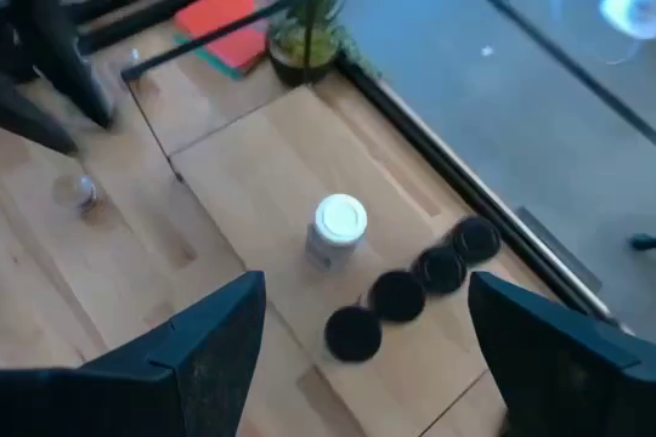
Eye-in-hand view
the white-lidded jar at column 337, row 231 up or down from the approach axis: down
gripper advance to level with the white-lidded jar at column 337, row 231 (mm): 212
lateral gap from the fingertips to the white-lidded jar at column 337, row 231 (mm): 7 to the left
